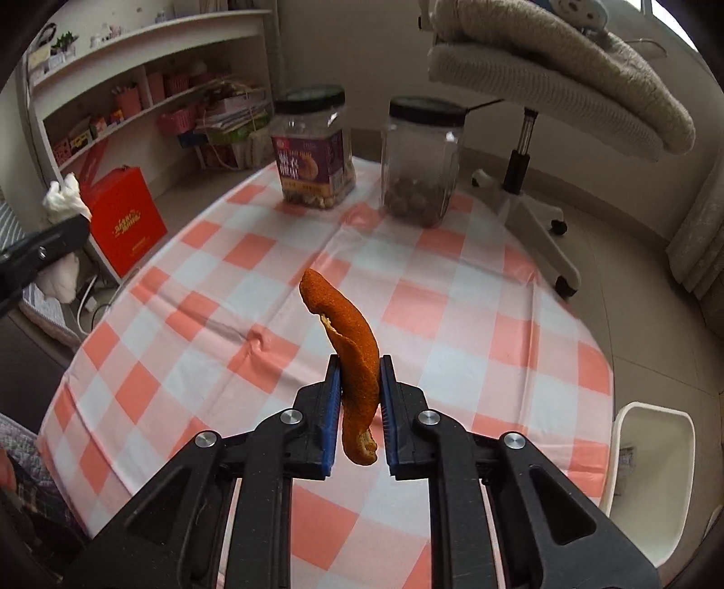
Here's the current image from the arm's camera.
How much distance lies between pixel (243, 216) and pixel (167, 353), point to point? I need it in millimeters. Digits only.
238
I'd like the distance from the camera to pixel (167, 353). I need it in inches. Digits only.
10
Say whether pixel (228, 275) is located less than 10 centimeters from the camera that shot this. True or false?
false
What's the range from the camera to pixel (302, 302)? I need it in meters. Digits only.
0.28
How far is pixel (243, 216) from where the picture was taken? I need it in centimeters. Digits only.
39
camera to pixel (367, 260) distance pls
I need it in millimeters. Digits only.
321
